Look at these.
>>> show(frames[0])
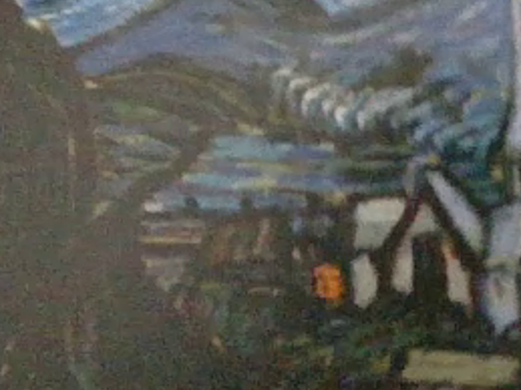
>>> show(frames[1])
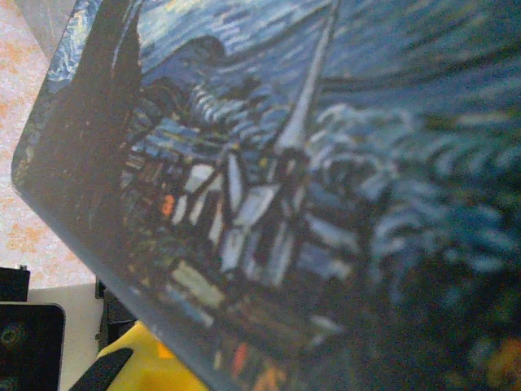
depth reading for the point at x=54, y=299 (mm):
137
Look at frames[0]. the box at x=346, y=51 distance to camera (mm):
60
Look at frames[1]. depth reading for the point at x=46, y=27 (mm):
414
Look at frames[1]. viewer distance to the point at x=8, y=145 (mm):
532
